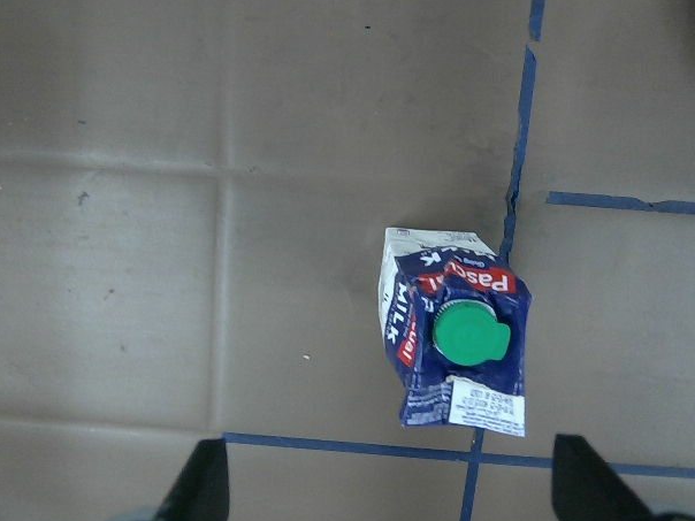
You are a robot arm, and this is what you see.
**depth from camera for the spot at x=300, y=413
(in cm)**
It's 47.6 cm away.

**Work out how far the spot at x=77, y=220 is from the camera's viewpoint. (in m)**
It's about 0.443 m away.

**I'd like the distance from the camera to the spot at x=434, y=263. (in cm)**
It's 30.2 cm away.

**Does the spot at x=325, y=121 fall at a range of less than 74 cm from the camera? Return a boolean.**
True

